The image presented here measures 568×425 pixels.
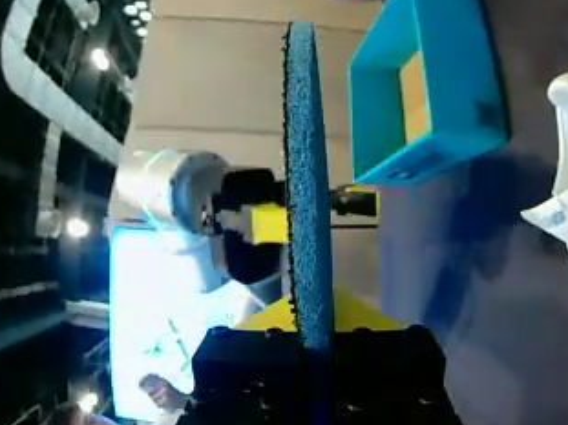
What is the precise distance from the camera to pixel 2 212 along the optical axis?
431.8 cm

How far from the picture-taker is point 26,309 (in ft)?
16.153

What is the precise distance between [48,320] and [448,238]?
6.708 m

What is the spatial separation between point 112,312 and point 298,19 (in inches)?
87.30

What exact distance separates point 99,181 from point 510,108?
693.1 centimetres

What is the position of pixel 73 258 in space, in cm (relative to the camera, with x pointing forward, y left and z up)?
(618.0, 376.7, -94.6)

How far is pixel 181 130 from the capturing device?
2.315 meters

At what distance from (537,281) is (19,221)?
5.992 m

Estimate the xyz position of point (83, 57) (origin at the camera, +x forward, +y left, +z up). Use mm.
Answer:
(5181, 3278, 2311)

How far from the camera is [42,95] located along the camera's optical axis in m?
4.541

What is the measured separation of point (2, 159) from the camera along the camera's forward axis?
417.2cm

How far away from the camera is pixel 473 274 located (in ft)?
1.985

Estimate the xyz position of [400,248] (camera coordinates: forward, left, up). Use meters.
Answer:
(0.916, -0.284, -0.095)

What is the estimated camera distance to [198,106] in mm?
2343

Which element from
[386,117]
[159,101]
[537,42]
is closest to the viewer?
[537,42]

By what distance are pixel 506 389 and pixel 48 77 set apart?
5952 millimetres

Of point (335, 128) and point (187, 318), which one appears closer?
point (187, 318)

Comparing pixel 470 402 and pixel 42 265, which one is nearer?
pixel 470 402

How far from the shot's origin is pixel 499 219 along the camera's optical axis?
1.760ft

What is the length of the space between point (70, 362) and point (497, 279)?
7.382m

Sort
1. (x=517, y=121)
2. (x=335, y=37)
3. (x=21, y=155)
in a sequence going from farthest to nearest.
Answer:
(x=21, y=155) > (x=335, y=37) > (x=517, y=121)

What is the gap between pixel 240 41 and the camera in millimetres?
2414

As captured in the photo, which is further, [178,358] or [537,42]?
[178,358]
